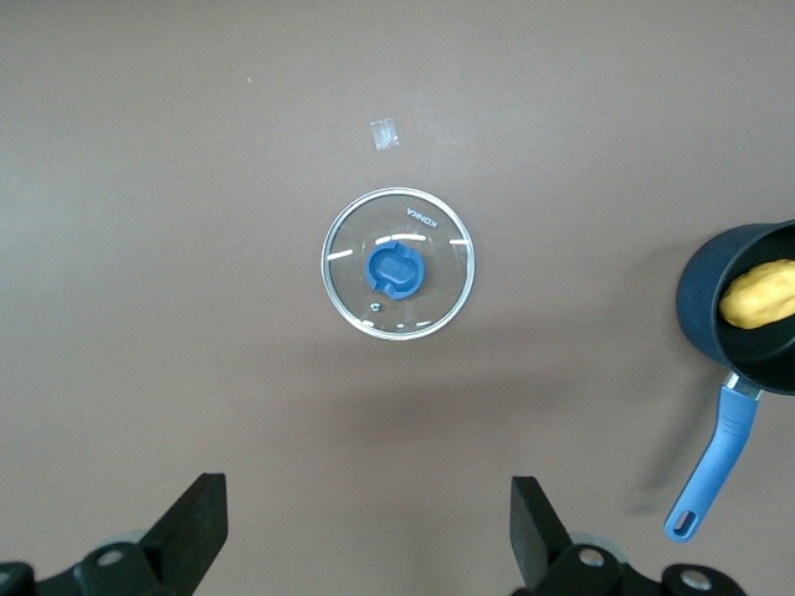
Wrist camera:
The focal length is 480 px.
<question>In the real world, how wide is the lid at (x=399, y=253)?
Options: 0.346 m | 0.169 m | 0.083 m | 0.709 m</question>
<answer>0.169 m</answer>
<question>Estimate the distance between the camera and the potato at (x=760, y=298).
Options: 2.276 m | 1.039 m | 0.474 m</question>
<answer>0.474 m</answer>
